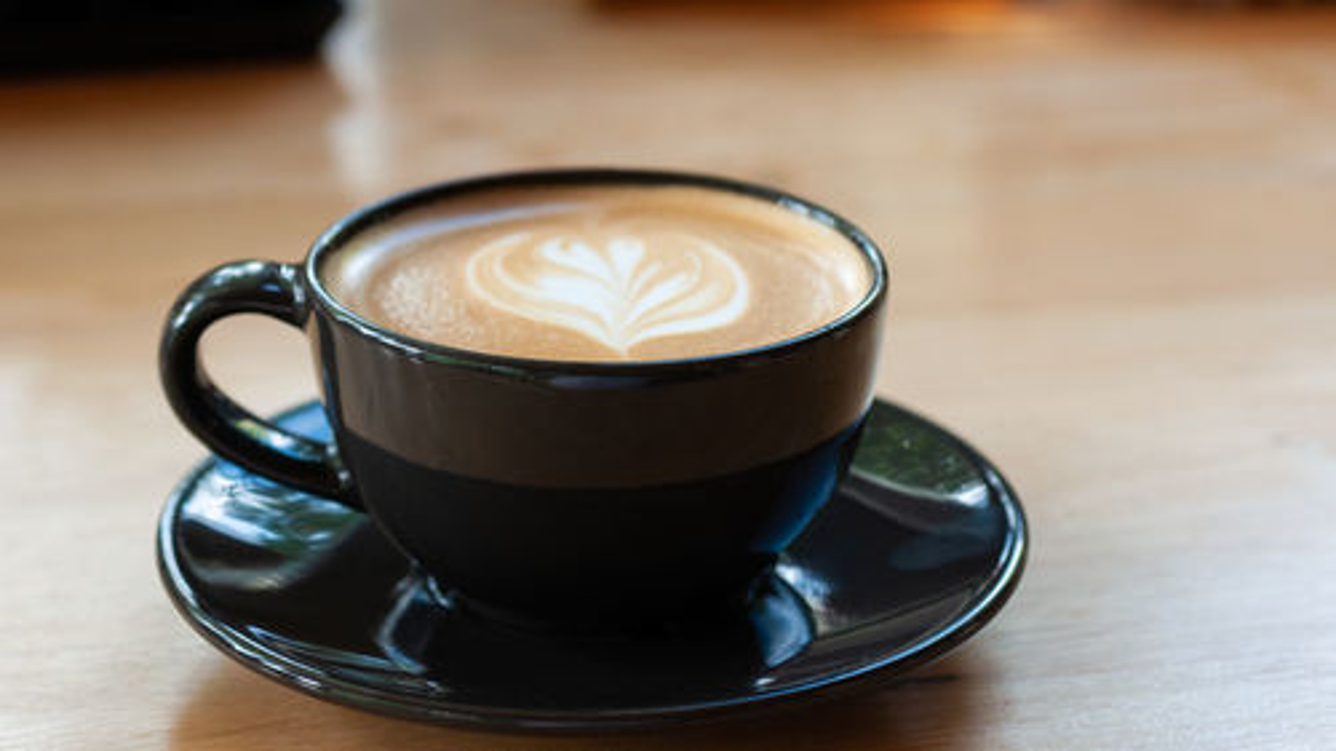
Operator: How far away does the black saucer sit from the point where this was shot? Roughly is fine.
Robot: 403 millimeters
Operator: What's the depth of the cup rim at (586, 180) in this frame? Roughly is fine.
Robot: 486 millimeters
Operator: For this photo, is the spot at pixel (105, 637) or the spot at pixel (1006, 332) closer to the camera?
Robot: the spot at pixel (105, 637)
Operator: Depth of the saucer rim at (597, 720) from the viewer? Roughly is fine.
Robot: 381 millimeters
Operator: Along the viewing direction, how far away is the spot at pixel (1083, 415)? Roughly is fine.
Robot: 542 millimeters
Operator: The ceramic cup at (551, 434) is how far from the camera? Roughly is fine.
Robot: 395 millimeters
Operator: How far does the black saucer at (495, 674) sit from the saucer rim at (597, 720)? Roughly is fine.
Robot: 29 millimeters
Operator: How far does the spot at pixel (530, 613) lie from the point of view of this shot? Roughly is fine.
Robot: 418 millimeters
